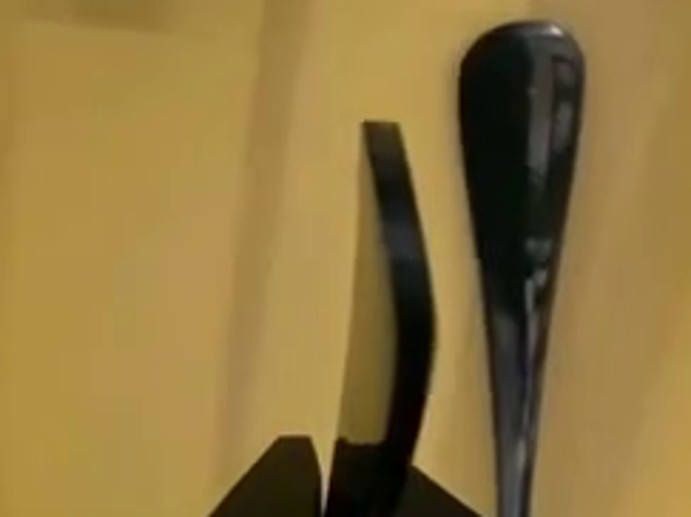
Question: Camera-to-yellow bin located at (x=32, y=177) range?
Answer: 0.170 metres

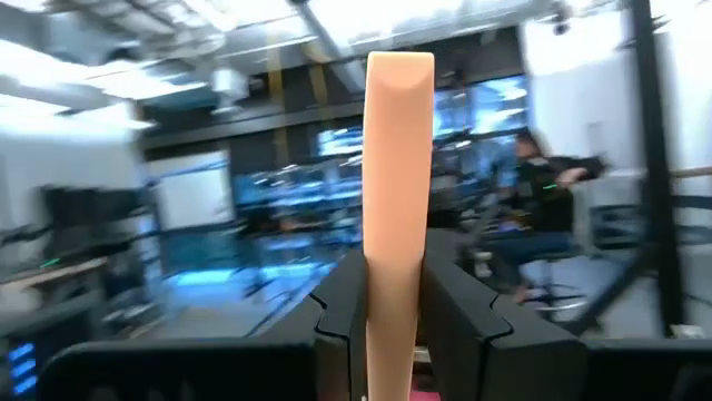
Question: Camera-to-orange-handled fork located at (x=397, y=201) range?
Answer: 0.091 metres

